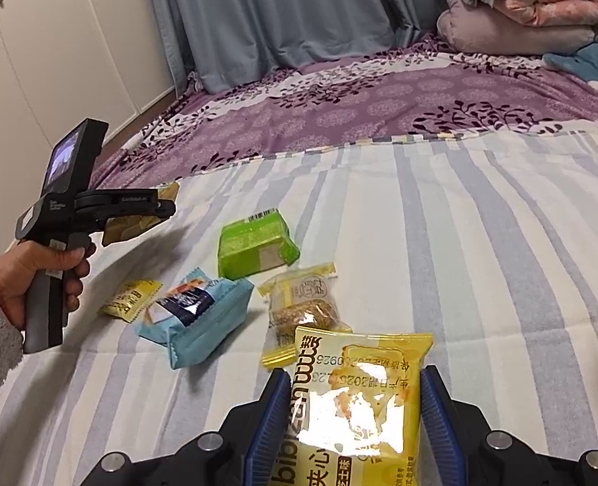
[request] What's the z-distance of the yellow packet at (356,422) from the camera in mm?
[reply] 98 millimeters
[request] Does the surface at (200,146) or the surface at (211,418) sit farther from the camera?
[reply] The surface at (200,146)
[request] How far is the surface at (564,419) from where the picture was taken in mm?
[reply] 113 millimeters
